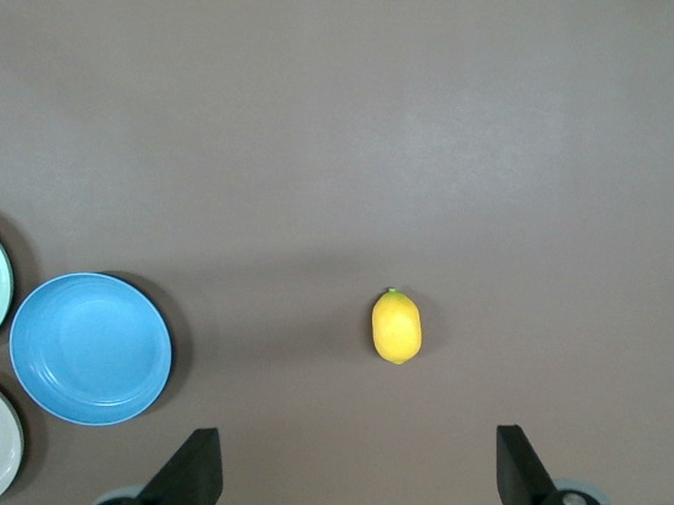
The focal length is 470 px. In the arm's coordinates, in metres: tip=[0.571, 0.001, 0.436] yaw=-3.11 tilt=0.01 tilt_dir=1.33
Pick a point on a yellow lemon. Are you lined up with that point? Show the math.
Yellow lemon: at (397, 326)
Spot straight below the gripper: (379, 267)
Gap right in the picture ≈ 0.020 m
Gap up in the picture ≈ -0.062 m
Picture right, in the arm's axes = (cos(yaw), sin(yaw)) = (cos(-3.11), sin(-3.11)) = (-1.000, -0.032)
Picture up, in the arm's axes = (-sin(yaw), cos(yaw)) = (0.032, -1.000)
Move = gap right * picture right + gap up * picture up = 0.020 * (-1.000, -0.032) + (-0.062) * (0.032, -1.000) = (-0.022, 0.061) m
Goal = tip + move = (0.571, 0.001) + (-0.022, 0.061) = (0.549, 0.062) m
Distance to move = sqrt((-0.022)^2 + 0.061^2) = 0.065 m
Lined up (within 0.02 m)? 0.065 >= 0.02, so no
